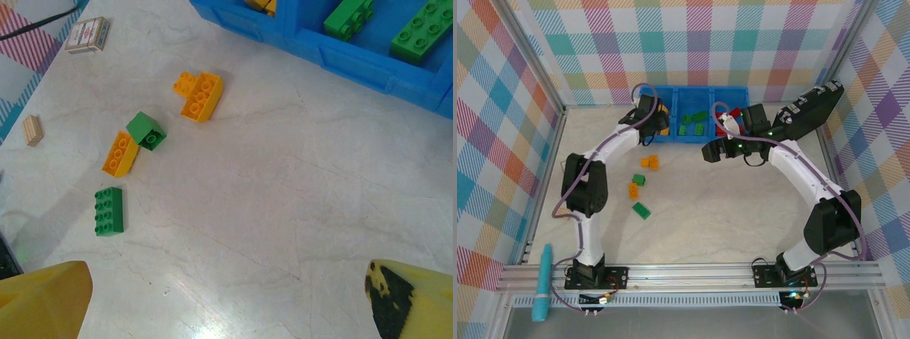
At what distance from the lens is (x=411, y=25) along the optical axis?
26.0 centimetres

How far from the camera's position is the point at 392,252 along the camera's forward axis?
24.5cm

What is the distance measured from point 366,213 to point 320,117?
0.363ft

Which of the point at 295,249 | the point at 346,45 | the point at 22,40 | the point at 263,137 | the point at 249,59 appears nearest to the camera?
the point at 346,45

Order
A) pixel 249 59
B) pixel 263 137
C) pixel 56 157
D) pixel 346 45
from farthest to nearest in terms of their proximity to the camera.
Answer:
1. pixel 56 157
2. pixel 249 59
3. pixel 263 137
4. pixel 346 45

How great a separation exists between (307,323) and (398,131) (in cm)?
20.3

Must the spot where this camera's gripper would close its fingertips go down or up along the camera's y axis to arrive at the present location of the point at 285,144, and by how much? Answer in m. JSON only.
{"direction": "up", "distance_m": 0.064}

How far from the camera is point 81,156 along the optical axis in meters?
0.461

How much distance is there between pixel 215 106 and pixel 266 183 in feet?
0.417

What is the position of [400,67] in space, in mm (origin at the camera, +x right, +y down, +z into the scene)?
(146, -85, 226)

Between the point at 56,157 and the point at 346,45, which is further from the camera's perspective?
the point at 56,157

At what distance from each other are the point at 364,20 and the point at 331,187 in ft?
0.606

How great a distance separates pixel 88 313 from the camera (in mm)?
376

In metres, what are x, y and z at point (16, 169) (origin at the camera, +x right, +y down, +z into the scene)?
(-0.404, -0.003, 0.538)

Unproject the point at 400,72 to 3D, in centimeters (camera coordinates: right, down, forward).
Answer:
(14.5, -8.0, 22.5)

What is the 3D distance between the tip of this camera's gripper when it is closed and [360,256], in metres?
0.209

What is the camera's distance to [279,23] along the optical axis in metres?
0.278

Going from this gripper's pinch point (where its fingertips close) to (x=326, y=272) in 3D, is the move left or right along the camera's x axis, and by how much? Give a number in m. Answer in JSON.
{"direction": "right", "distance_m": 0.097}

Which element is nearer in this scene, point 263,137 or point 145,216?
point 263,137

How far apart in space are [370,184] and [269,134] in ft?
0.388

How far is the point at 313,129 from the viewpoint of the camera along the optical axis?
0.302 m

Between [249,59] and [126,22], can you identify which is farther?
[126,22]

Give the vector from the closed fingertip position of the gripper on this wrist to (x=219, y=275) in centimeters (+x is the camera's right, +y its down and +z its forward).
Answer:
(-0.5, 8.2, 21.6)

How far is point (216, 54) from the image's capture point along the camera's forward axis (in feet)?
1.268

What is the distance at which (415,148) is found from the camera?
25.5cm

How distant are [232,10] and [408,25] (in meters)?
0.180

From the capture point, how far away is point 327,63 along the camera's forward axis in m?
0.280
